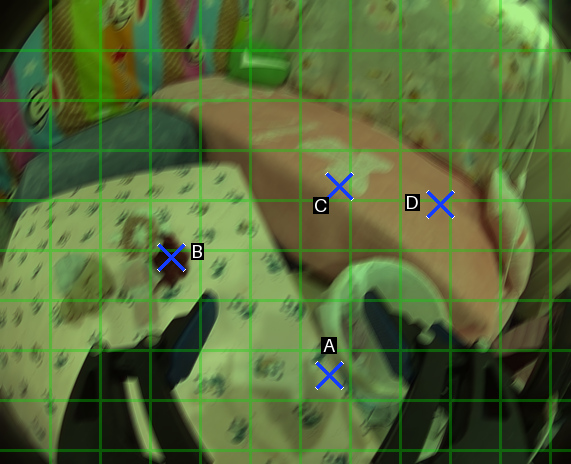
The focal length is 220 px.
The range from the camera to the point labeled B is 273mm.
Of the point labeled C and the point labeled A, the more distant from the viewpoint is the point labeled C.
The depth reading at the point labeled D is 520mm.
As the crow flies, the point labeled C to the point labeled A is 357mm.
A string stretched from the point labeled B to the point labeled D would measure 651mm.
